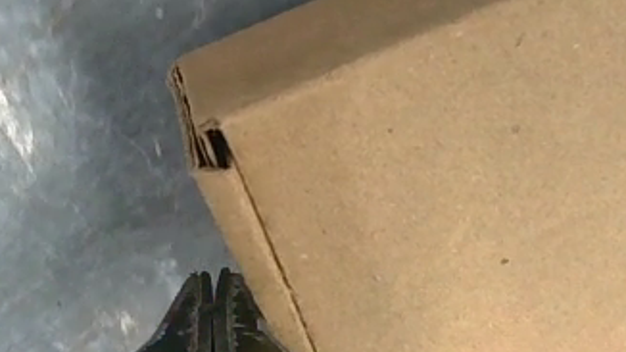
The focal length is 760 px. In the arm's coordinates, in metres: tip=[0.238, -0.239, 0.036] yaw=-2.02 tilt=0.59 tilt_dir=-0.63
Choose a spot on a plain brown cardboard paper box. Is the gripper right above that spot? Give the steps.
Plain brown cardboard paper box: at (513, 176)
Spot straight below the gripper: (200, 250)
Gap right in the image ≈ 0.045 m
Gap up in the image ≈ 0.031 m
Image right, in the arm's axes = (cos(yaw), sin(yaw)) = (cos(-2.02), sin(-2.02)) = (-0.434, -0.901)
Image up, in the arm's axes = (-sin(yaw), cos(yaw)) = (0.901, -0.434)
Move = gap right × image right + gap up × image up = 0.045 × (-0.434, -0.901) + 0.031 × (0.901, -0.434) = (0.008, -0.054) m
New position = tip + move = (0.238, -0.239) + (0.008, -0.054) = (0.246, -0.293) m
Distance to move = √(0.008² + (-0.054)²) = 0.055 m
Lined up (within 0.02 m)? 0.055 ≥ 0.02, so no
